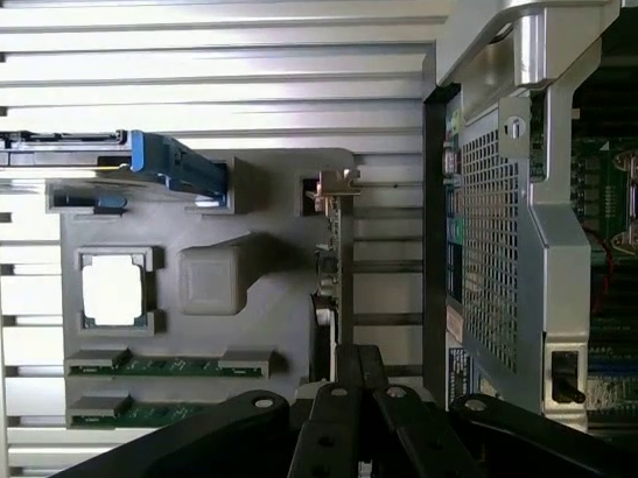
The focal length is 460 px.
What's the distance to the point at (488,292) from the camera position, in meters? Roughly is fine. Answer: 0.24 m.
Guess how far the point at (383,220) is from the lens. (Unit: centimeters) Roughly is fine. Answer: 34 cm.
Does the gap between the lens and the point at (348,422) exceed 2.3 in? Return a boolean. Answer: True
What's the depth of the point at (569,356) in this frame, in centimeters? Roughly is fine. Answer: 17 cm.
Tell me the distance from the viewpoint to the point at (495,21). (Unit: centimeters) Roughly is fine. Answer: 18 cm.
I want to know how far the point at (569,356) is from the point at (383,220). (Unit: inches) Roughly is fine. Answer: 7 in.
